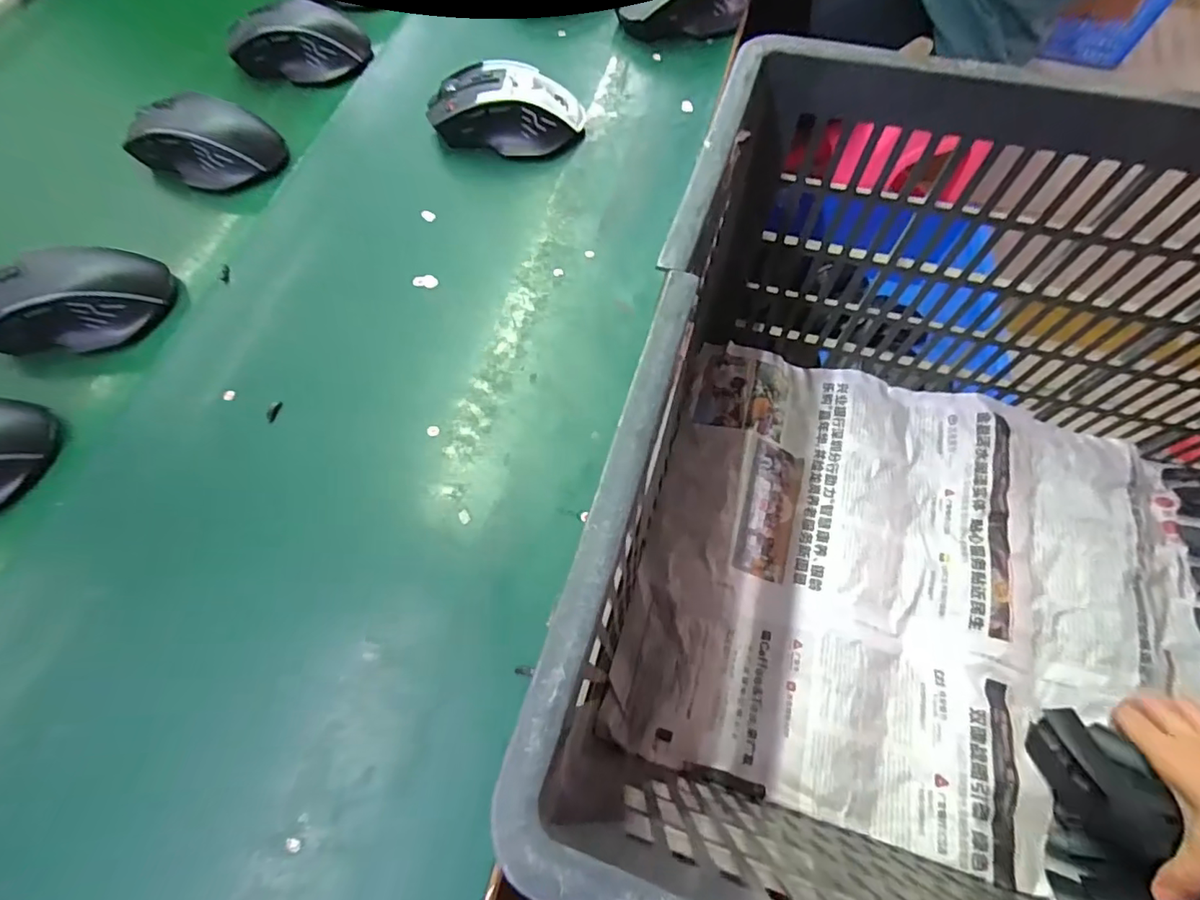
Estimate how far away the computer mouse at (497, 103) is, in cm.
40.4
